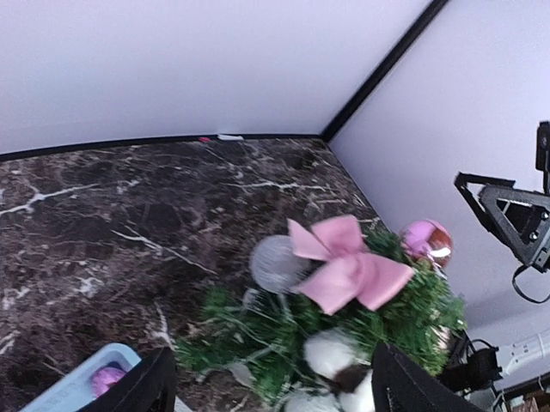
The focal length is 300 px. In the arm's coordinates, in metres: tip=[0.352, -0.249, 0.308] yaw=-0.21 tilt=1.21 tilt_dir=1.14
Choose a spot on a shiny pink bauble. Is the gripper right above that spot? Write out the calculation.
Shiny pink bauble: at (426, 240)
Where the gripper would land: (153, 397)
Error right in the image ≈ 0.136 m
Error up in the image ≈ 0.093 m
Image right, in the arm's axes = (cos(yaw), sin(yaw)) = (cos(-0.21), sin(-0.21)) = (0.978, -0.208)
Image up, in the arm's axes = (-sin(yaw), cos(yaw)) = (0.208, 0.978)
Move = error right * image right + error up * image up = 0.136 * (0.978, -0.208) + 0.093 * (0.208, 0.978) = (0.152, 0.063) m
New position = tip + move = (0.352, -0.249) + (0.152, 0.063) = (0.504, -0.186) m
Distance to move = sqrt(0.152^2 + 0.063^2) = 0.165 m
Lined up (within 0.02 m)? 0.165 >= 0.02, so no
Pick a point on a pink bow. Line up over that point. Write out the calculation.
Pink bow: at (363, 275)
Where the gripper would land: (153, 397)
Error right in the image ≈ 0.095 m
Error up in the image ≈ 0.076 m
Image right, in the arm's axes = (cos(yaw), sin(yaw)) = (cos(-0.21), sin(-0.21)) = (0.978, -0.208)
Image up, in the arm's axes = (-sin(yaw), cos(yaw)) = (0.208, 0.978)
Move = error right * image right + error up * image up = 0.095 * (0.978, -0.208) + 0.076 * (0.208, 0.978) = (0.109, 0.055) m
New position = tip + move = (0.352, -0.249) + (0.109, 0.055) = (0.461, -0.194) m
Distance to move = sqrt(0.109^2 + 0.055^2) = 0.122 m
Lined up before the move (within 0.02 m)? 0.122 >= 0.02, so no
